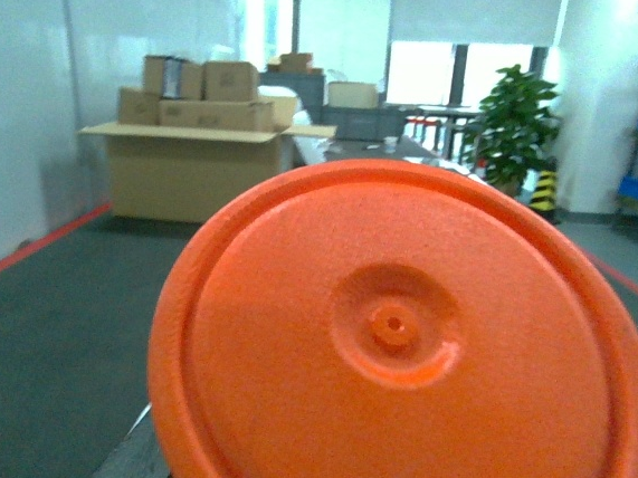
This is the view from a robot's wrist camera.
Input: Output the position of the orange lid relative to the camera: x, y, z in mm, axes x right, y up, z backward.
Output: (12, -14, -70)
